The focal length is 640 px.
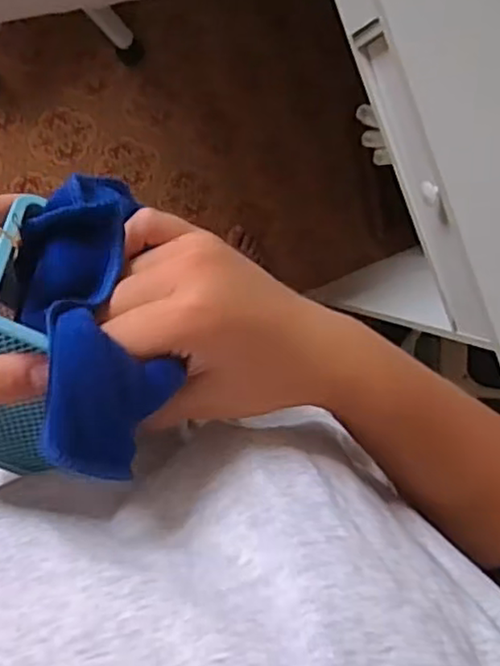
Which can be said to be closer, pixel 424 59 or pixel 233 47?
pixel 424 59

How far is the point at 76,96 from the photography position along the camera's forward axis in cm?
130.0

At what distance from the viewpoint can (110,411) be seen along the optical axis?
235 millimetres

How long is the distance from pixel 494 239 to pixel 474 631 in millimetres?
535

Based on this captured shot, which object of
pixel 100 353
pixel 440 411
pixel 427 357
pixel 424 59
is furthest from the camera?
pixel 427 357

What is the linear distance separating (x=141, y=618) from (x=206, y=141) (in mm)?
1240

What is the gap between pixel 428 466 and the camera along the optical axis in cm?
34.0

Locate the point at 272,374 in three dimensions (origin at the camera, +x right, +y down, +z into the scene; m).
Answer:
(0.008, 0.016, 0.280)

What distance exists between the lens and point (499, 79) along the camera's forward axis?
69.5 centimetres

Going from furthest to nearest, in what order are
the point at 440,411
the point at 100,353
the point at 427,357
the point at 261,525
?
the point at 427,357 > the point at 440,411 > the point at 261,525 > the point at 100,353

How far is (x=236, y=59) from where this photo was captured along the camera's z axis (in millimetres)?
1298

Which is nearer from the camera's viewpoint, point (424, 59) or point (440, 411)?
point (440, 411)

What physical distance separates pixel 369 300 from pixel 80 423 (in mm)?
1154

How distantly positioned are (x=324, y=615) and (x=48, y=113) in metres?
1.250

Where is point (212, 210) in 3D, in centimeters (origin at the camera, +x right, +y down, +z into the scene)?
(-8.5, -27.1, 138.5)

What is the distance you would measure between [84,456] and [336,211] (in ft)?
3.990

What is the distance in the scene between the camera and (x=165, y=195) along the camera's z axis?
4.465 ft

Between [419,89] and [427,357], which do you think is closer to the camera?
[419,89]

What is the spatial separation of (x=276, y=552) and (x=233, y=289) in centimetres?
9.9

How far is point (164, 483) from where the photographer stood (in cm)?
28.9

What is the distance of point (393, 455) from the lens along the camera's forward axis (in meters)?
0.340

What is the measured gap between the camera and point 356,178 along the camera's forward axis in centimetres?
136.0

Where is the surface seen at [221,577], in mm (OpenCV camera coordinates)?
(-12, 86, 239)
